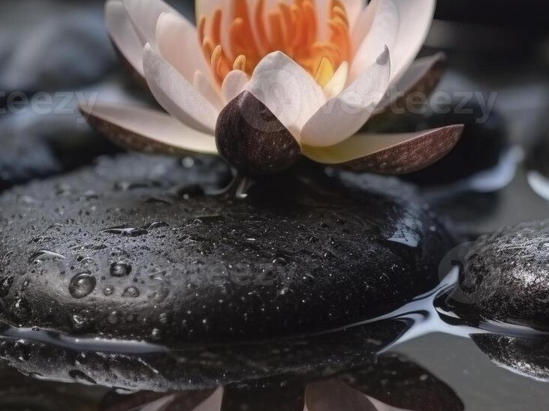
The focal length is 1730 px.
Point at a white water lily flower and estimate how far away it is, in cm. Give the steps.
Pixel: (279, 61)
Opposite edges: (84, 107), (441, 58)
Apparent size = sqrt((441 - 84)**2 + (107 - 58)**2) = 360 px
True size ~ 7.9 cm
Depth = focal length * true size / apparent size = 1730 * 7.9 / 360 = 38.0 cm
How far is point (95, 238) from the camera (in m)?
0.364
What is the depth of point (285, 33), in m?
0.382
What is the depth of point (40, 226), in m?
0.371
